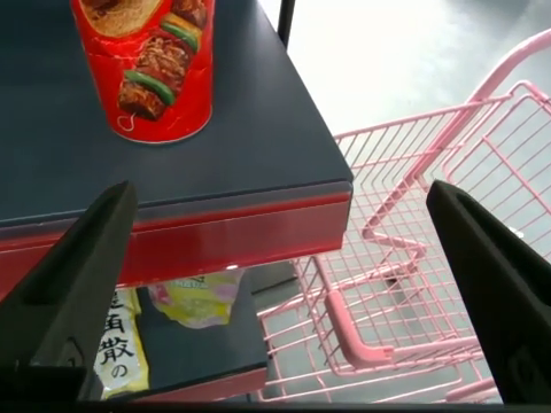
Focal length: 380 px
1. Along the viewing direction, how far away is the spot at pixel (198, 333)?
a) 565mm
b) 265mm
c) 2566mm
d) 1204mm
a) 565mm
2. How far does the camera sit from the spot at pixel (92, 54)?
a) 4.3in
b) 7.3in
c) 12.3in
b) 7.3in
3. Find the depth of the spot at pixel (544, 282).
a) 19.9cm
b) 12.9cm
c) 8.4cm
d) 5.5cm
c) 8.4cm
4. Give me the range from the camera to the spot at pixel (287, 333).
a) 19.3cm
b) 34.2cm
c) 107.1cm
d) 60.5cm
c) 107.1cm
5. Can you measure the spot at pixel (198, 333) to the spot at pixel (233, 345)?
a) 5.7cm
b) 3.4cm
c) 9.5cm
a) 5.7cm
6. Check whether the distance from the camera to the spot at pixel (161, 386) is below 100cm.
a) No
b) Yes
b) Yes
